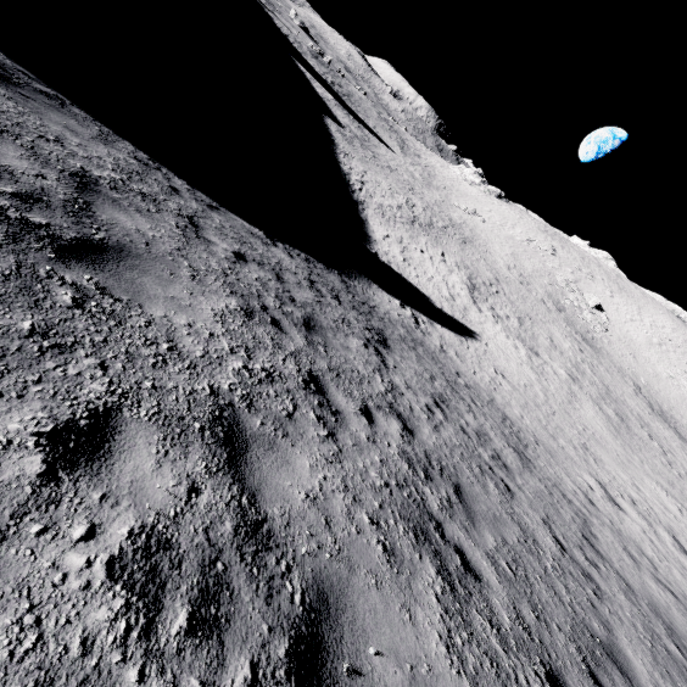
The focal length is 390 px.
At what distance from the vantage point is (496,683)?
3.20m

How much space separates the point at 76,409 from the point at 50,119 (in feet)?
19.2

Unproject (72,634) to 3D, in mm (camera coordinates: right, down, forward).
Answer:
(-1154, 1237, 1653)

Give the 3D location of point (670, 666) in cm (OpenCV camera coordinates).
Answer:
(515, 509, 610)

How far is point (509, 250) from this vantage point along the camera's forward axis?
181 feet

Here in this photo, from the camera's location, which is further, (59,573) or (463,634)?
(463,634)

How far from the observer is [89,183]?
207 inches

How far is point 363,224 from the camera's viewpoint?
27583 millimetres

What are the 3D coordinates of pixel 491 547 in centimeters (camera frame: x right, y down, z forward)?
(199, 275, 523)

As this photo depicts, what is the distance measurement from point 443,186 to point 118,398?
2742 inches

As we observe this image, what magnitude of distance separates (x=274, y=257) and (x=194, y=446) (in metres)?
7.80

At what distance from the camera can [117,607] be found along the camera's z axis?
1.84 metres

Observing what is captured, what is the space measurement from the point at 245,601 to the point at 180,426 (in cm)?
133

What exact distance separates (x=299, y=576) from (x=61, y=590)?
1.43 meters

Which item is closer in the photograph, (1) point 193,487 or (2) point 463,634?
(1) point 193,487

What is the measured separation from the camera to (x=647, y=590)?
8.59 meters

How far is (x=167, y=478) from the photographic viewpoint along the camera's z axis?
2.58 metres

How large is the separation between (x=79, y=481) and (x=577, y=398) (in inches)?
1121

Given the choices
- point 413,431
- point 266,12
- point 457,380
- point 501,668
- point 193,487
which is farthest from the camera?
point 266,12

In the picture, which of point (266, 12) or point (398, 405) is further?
point (266, 12)

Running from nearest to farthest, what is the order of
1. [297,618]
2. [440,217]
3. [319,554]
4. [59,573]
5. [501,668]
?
[59,573] < [297,618] < [319,554] < [501,668] < [440,217]

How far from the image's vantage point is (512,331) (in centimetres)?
2941

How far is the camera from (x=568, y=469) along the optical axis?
13894 millimetres
